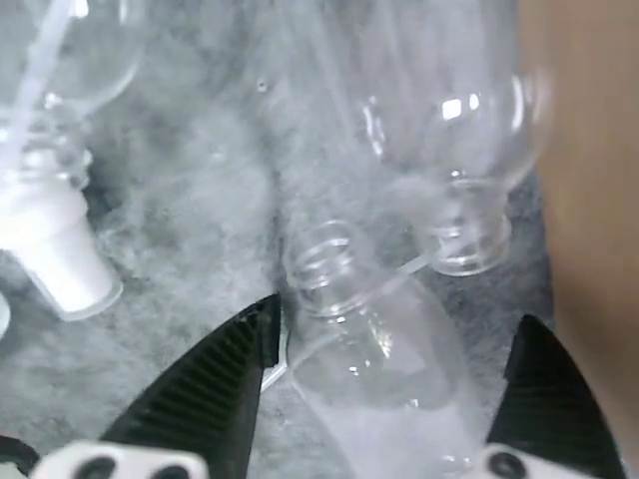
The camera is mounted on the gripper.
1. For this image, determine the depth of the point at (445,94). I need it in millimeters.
113 mm
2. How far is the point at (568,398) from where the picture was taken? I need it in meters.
0.092 m
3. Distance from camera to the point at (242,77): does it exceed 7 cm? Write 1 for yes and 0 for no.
1
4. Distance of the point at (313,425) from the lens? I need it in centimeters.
16.5 cm
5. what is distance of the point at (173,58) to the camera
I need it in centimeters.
11.0 cm
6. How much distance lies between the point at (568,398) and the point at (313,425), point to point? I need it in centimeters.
9.7 cm
